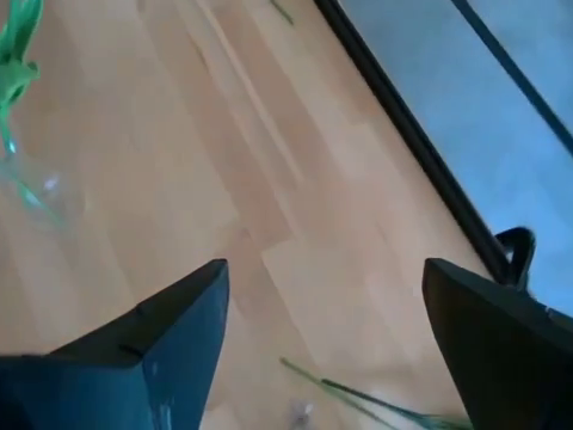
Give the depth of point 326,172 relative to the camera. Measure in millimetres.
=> 482
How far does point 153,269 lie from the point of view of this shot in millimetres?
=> 421
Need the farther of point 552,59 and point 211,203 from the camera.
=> point 552,59
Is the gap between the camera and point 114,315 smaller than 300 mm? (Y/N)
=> N.
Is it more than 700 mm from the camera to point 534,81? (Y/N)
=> Y.
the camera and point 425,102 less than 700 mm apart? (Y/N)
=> N.
